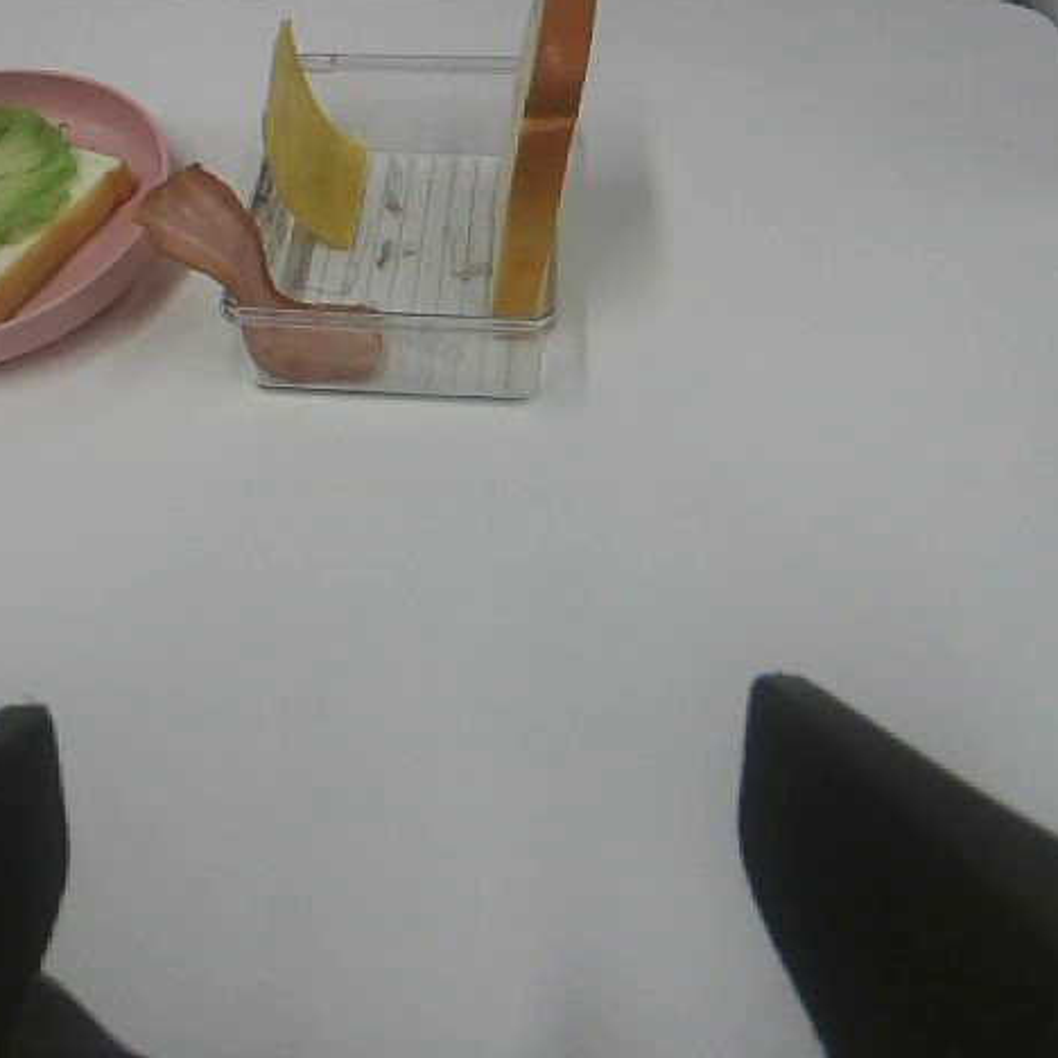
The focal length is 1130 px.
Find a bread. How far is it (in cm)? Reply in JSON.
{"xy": [561, 19], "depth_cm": 40.1}
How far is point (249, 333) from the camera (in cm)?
45.1
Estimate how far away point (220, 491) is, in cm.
44.5
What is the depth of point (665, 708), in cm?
37.8
